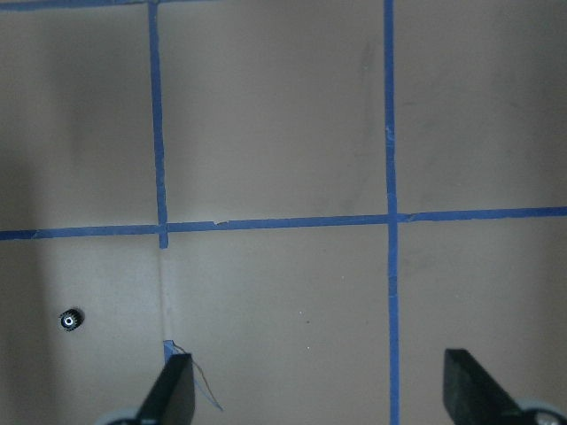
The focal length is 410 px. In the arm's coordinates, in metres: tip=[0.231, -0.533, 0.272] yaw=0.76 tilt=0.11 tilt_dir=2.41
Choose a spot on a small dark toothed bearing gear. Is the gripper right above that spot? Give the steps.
Small dark toothed bearing gear: at (72, 319)
Where the gripper would land: (300, 266)
Offset right in the picture: about -0.247 m
Offset up in the picture: about -0.051 m
Picture right, in the arm's axes = (cos(yaw), sin(yaw)) = (cos(0.76), sin(0.76)) = (0.725, 0.689)
Picture up, in the arm's axes = (-sin(yaw), cos(yaw)) = (-0.689, 0.725)
Move = offset right * picture right + offset up * picture up = -0.247 * (0.725, 0.689) + (-0.051) * (-0.689, 0.725) = (-0.144, -0.207) m
Target = tip + move = (0.231, -0.533) + (-0.144, -0.207) = (0.087, -0.740) m
Distance to move = sqrt((-0.144)^2 + (-0.207)^2) = 0.252 m
Lined up (within 0.02 m)? 0.252 >= 0.02, so no
